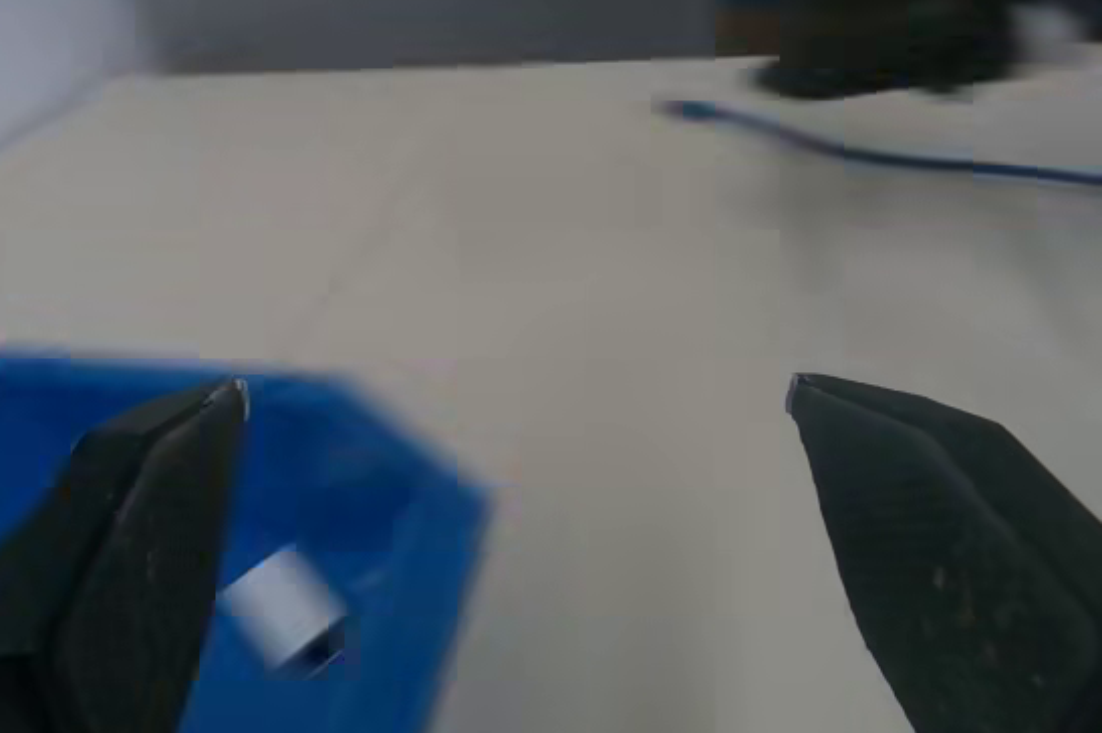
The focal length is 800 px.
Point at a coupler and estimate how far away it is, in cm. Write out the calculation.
Location: (287, 603)
Edge pixels: (252, 646), (327, 585)
Span in pixels = √((327 - 252)² + (646 - 585)²) = 97 px
True span ≈ 2.9 cm
Distance = focal length · true span / span in pixels = 800 · 2.9 / 97 = 23.9 cm
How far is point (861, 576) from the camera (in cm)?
8.5
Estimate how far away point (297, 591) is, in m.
0.247
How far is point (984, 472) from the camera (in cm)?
6.9
